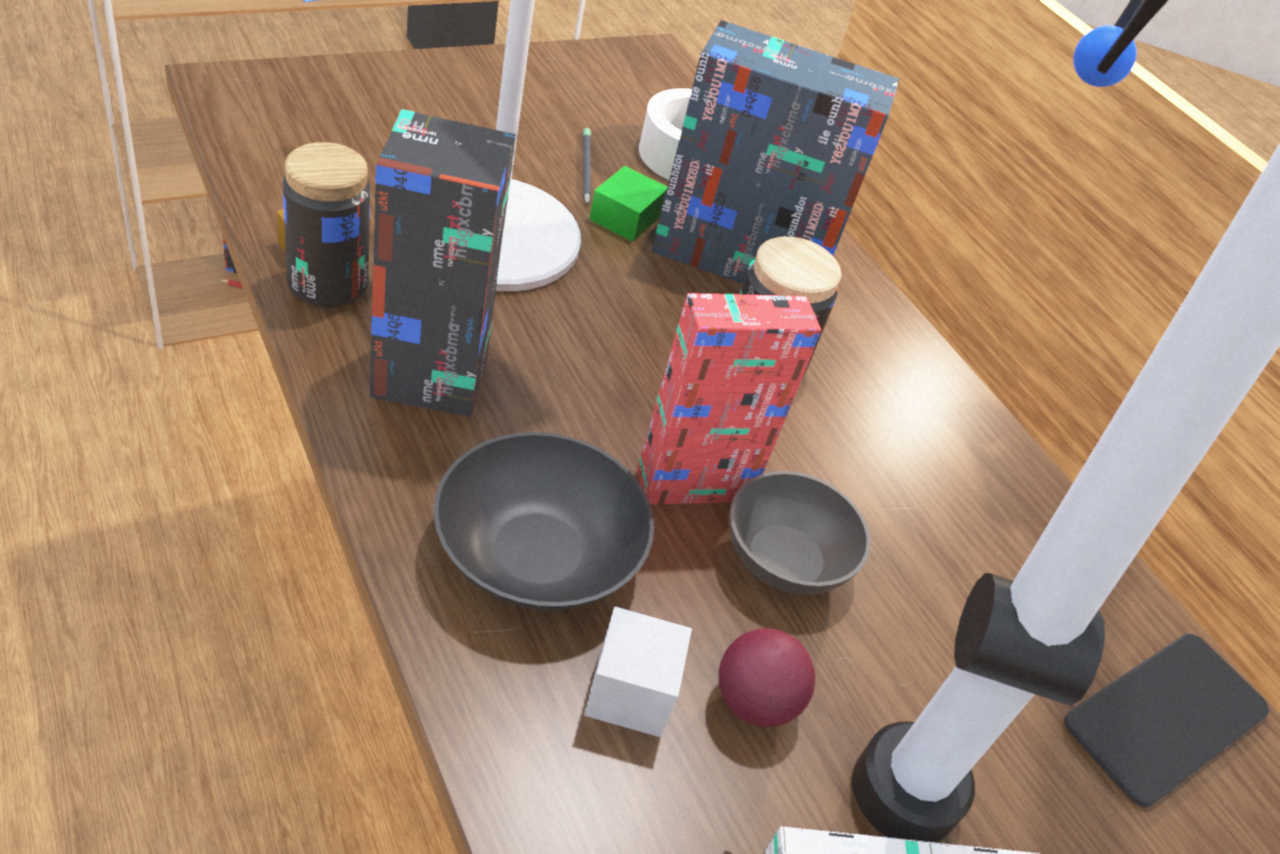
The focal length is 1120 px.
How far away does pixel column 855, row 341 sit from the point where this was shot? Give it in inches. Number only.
40.5

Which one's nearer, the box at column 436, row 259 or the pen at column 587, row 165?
box

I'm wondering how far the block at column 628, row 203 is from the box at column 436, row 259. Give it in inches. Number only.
12.8

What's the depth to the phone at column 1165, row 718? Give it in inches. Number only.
31.1

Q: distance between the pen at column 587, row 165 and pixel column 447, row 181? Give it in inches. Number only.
16.8

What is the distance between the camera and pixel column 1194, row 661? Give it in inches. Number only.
32.7

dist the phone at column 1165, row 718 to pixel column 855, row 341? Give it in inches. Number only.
16.1

